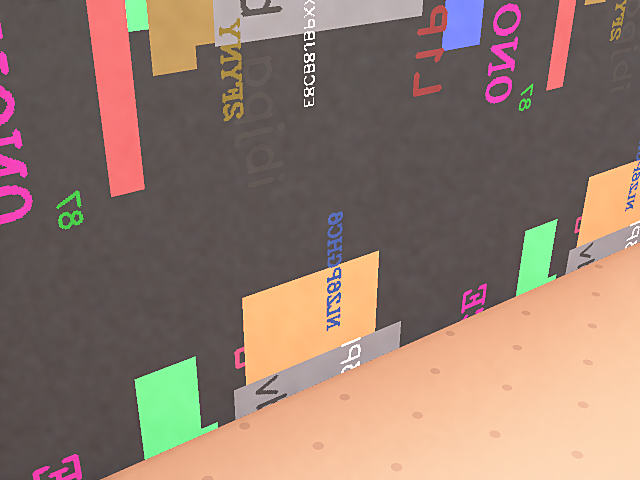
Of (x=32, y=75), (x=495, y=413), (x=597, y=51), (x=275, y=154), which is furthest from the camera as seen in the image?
(x=597, y=51)

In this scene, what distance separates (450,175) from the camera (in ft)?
0.672

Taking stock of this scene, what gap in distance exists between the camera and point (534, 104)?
21.4cm

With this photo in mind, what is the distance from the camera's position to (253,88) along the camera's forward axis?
0.158 metres

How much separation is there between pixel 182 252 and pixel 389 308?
70 millimetres

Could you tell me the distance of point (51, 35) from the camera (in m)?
0.131

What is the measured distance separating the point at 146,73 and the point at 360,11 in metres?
0.051

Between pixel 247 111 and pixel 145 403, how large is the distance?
69 mm

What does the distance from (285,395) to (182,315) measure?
0.143ft

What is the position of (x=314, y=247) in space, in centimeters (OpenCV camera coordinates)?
(-0.1, 0.2, 18.6)

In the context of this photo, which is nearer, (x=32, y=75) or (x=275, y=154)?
(x=32, y=75)

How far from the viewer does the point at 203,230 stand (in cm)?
16.5

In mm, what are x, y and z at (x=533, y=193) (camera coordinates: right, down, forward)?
(64, -14, 230)

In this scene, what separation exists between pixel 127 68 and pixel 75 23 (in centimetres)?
1.2

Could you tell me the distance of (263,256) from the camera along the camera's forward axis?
0.177m

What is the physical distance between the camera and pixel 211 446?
0.186 metres

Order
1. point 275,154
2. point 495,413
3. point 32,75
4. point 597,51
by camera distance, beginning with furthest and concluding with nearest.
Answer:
point 597,51 → point 495,413 → point 275,154 → point 32,75

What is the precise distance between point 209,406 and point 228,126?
0.070m

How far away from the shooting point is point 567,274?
260mm

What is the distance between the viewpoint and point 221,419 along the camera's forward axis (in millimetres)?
190

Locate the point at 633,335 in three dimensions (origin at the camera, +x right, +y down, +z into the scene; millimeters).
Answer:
(93, 28, 229)

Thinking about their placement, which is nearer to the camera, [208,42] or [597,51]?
[208,42]

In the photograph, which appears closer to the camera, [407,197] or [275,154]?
[275,154]
